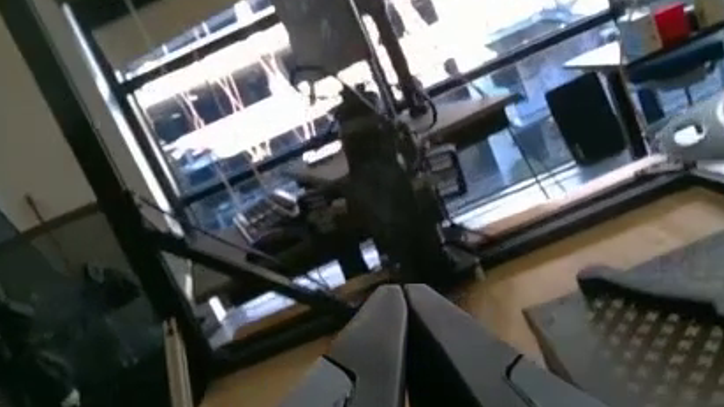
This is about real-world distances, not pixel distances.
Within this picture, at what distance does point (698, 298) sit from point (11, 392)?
872mm

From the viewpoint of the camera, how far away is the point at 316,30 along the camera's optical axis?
1376 millimetres

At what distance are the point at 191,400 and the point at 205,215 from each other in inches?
129.06

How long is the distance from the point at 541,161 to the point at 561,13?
0.944 metres

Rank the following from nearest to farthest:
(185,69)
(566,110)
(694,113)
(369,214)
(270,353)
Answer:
(694,113) < (369,214) < (270,353) < (566,110) < (185,69)

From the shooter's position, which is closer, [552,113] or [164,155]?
[552,113]

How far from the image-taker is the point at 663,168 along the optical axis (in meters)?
0.805

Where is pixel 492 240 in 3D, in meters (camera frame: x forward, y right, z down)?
(0.836, 0.190, 0.054)

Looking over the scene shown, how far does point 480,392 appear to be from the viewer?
65 millimetres

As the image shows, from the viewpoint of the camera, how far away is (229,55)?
12.181 feet

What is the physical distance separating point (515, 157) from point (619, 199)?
303.3 cm

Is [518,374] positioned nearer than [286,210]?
Yes

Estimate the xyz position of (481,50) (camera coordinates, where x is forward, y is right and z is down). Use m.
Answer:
(3.707, 0.774, -0.990)

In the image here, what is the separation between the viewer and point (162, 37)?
3.689 meters

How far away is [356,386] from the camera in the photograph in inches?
2.59

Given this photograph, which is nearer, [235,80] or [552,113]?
[552,113]

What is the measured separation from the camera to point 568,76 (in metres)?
3.658

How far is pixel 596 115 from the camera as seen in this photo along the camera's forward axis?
3.348 m

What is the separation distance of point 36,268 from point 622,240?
6.053ft

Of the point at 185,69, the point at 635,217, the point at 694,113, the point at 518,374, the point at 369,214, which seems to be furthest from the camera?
the point at 185,69

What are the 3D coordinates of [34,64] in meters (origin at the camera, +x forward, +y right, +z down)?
(0.719, -0.417, -0.177)

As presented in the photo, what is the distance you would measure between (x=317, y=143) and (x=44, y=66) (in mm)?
3116

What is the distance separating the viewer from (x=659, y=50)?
2.196 m
